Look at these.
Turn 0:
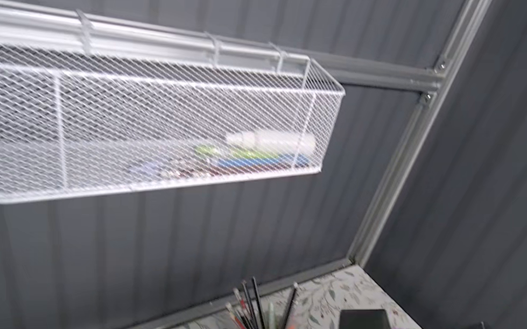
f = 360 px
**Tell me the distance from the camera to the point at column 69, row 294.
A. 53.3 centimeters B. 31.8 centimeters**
A

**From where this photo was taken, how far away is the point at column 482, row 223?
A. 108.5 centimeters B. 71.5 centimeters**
B

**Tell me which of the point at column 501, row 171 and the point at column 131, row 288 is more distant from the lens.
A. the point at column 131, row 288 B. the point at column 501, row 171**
B

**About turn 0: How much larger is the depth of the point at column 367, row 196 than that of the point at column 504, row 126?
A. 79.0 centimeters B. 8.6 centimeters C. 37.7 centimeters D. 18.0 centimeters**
D

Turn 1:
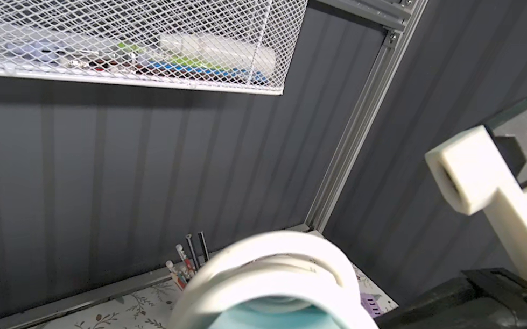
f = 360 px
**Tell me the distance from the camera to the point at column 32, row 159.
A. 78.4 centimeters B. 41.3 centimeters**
B

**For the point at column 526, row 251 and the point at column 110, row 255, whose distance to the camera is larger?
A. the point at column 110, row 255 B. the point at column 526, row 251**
A

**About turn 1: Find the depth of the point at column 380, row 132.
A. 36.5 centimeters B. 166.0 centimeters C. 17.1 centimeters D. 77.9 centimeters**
D

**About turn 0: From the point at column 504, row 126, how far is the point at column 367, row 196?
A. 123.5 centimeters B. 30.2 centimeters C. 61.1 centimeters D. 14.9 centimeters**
B

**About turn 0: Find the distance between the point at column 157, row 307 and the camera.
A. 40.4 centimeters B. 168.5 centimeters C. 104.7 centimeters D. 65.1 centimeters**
D

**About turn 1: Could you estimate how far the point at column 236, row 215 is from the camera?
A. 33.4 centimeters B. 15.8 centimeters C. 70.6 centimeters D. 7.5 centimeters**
C

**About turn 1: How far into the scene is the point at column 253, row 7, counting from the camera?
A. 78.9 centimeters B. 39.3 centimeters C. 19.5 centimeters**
B

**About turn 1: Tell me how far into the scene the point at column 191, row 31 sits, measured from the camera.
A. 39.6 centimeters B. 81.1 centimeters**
A

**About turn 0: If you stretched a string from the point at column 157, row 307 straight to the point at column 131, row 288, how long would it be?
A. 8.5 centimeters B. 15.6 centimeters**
A

